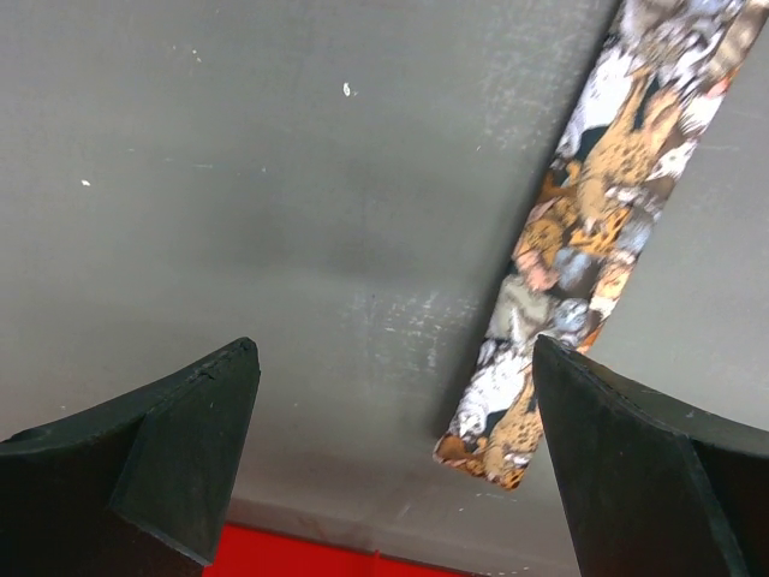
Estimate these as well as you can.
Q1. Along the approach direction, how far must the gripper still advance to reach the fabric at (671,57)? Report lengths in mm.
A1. 67

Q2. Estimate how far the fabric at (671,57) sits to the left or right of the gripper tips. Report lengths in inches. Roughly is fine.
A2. right 3

